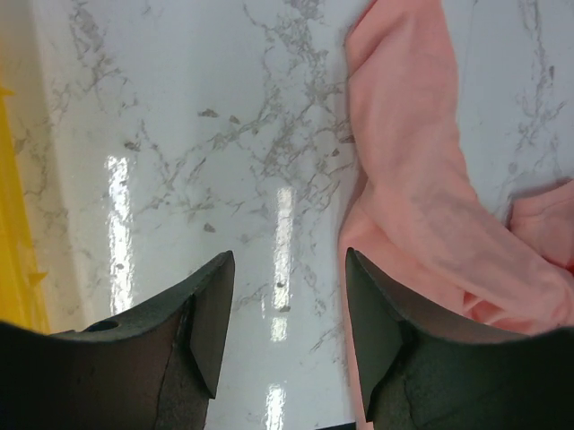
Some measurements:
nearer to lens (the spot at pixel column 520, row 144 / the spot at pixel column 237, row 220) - The spot at pixel column 237, row 220
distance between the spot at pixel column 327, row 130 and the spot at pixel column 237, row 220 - 11.0 cm
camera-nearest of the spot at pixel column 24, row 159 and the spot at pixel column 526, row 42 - The spot at pixel column 24, row 159
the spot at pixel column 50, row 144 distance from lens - 24.6 cm
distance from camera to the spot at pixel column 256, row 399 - 33.5 cm
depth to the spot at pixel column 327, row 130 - 30.5 cm
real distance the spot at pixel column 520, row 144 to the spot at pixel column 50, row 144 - 43.4 cm
